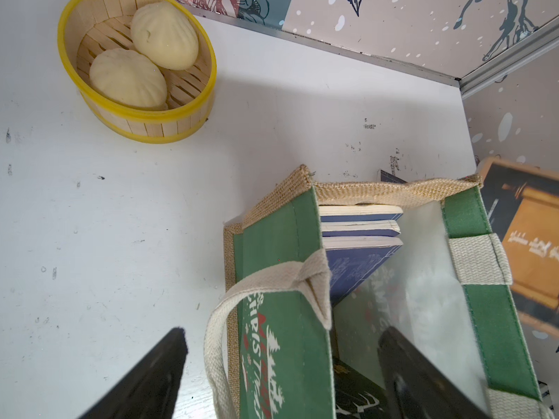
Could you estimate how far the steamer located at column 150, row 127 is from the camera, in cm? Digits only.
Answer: 28.4
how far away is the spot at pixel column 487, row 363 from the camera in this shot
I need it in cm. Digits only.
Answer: 19.4
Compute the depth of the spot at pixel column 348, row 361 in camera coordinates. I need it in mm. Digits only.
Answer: 325
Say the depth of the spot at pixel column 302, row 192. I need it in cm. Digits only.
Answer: 14.2
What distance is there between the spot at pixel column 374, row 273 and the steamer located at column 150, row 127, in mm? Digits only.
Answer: 321
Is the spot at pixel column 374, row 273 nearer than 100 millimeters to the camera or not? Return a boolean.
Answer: False
